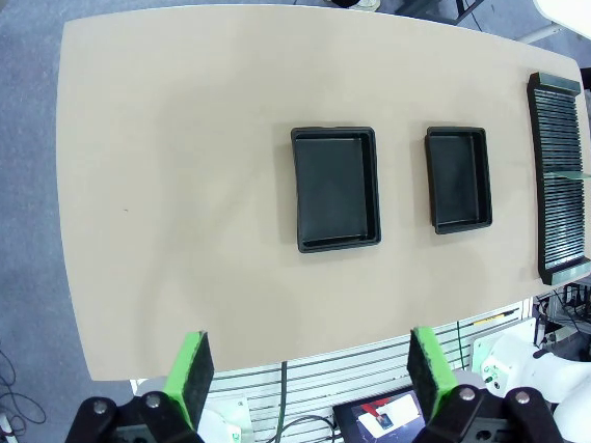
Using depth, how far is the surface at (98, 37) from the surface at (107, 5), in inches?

roughly 41 inches

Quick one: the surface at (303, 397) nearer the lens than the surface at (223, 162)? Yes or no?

no

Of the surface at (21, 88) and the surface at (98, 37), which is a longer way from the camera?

the surface at (21, 88)

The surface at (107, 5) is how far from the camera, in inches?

roughly 48 inches

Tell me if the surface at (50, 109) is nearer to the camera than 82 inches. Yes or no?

yes

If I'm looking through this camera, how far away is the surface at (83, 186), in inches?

roughly 20 inches

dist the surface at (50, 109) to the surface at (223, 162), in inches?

roughly 46 inches

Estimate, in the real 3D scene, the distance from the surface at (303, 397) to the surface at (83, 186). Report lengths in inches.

roughly 24 inches

